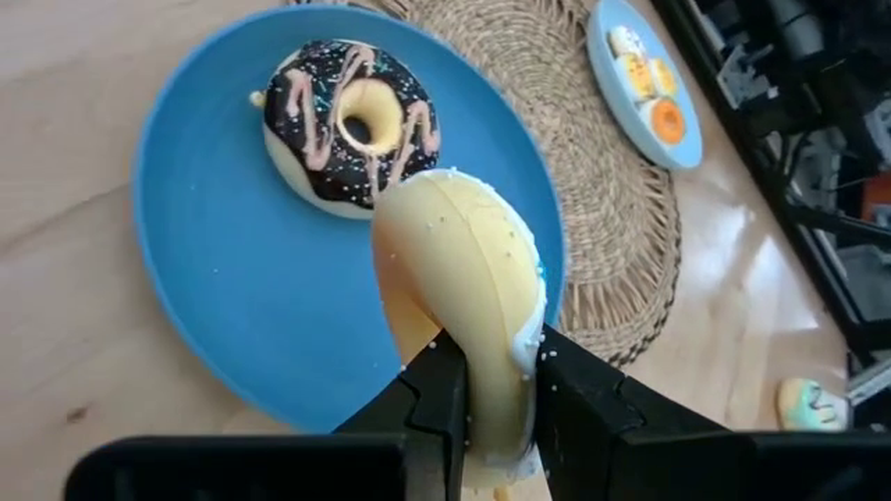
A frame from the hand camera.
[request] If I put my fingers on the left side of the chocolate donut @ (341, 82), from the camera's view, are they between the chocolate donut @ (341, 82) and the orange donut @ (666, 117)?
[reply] No.
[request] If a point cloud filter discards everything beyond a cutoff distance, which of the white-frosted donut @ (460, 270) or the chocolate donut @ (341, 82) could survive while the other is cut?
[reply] The white-frosted donut.
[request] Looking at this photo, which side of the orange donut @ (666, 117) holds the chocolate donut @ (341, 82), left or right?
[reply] Left.
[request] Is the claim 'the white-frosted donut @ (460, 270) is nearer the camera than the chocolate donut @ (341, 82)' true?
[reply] Yes.
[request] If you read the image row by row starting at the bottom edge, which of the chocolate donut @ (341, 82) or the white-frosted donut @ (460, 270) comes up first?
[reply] The white-frosted donut.
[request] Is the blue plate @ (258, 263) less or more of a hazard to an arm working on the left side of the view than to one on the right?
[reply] More.
